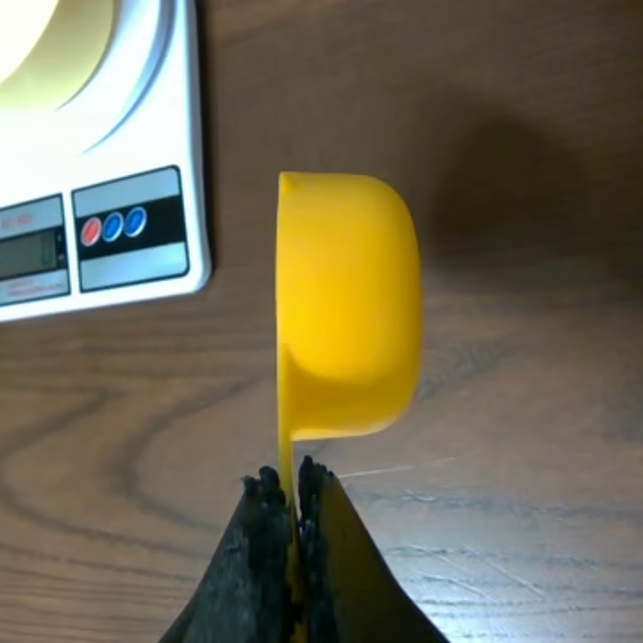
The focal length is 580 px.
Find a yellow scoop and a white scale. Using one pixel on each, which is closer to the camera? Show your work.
Yellow scoop: pixel (347, 268), depth ≈ 10.0 cm
White scale: pixel (86, 215), depth ≈ 30.1 cm
Depths: 10.0 < 30.1
Closer: yellow scoop
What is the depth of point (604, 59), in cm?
23.3
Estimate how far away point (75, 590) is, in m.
0.299
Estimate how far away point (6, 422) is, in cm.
33.2
